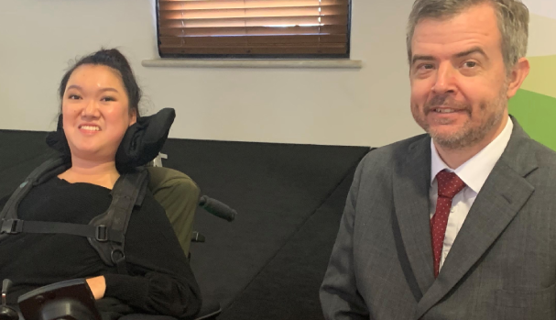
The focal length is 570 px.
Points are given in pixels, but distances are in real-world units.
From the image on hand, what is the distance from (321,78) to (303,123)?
1.33 ft

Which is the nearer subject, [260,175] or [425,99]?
[425,99]

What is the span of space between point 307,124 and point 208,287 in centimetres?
251

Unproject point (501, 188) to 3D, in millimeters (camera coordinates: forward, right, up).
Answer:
(1068, 425, -54)

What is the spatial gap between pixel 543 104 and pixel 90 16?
422cm

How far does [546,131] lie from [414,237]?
1.10 m

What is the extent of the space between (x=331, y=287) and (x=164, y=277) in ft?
1.48

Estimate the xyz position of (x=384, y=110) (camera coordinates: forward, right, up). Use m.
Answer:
(4.46, 0.84, 0.39)

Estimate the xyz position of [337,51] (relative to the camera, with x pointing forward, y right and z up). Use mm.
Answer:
(4540, 477, 864)

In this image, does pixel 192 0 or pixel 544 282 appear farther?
pixel 192 0

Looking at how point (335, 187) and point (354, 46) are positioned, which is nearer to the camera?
point (335, 187)

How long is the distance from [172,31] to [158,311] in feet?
12.8

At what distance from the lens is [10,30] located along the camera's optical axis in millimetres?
5449

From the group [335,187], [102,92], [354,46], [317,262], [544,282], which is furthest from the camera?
[354,46]

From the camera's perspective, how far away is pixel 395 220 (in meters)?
1.21

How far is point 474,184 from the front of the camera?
1.12 m

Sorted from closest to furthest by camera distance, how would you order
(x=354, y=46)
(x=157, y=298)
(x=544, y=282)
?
(x=544, y=282) → (x=157, y=298) → (x=354, y=46)

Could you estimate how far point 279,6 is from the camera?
459cm

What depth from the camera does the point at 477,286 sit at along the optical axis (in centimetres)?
106

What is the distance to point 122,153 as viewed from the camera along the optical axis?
1.71 metres

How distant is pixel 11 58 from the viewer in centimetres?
553

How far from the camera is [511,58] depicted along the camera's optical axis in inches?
43.4

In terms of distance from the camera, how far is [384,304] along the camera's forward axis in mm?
1161
